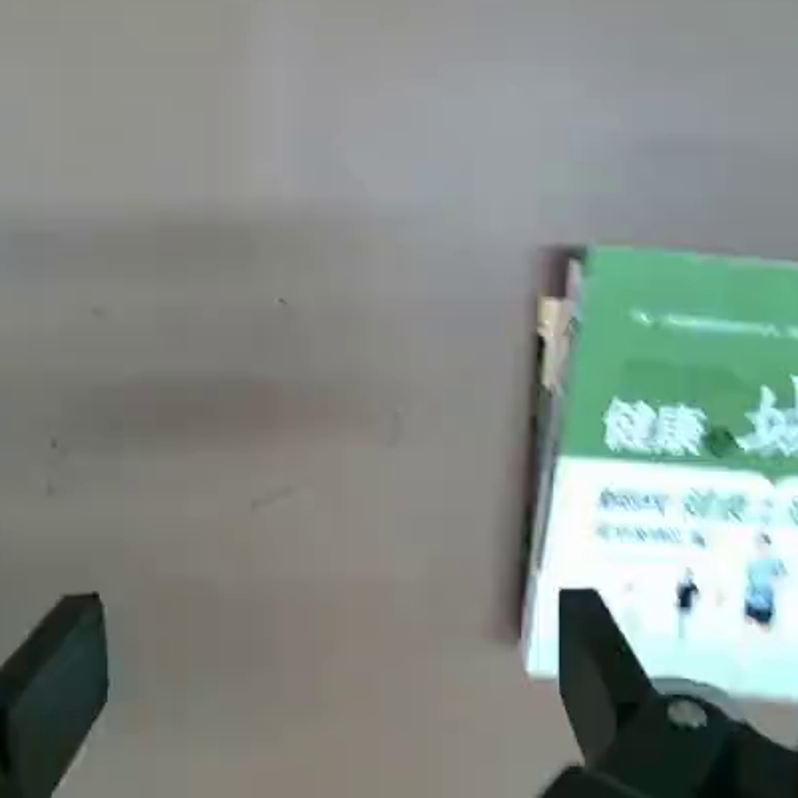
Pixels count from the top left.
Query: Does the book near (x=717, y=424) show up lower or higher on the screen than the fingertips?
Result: higher
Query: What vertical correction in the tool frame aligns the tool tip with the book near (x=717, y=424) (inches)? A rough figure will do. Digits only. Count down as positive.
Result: 1
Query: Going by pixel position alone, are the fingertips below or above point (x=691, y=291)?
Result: below
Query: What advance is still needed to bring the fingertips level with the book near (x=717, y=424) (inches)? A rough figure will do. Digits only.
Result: 10
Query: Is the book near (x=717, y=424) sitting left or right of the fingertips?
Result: right
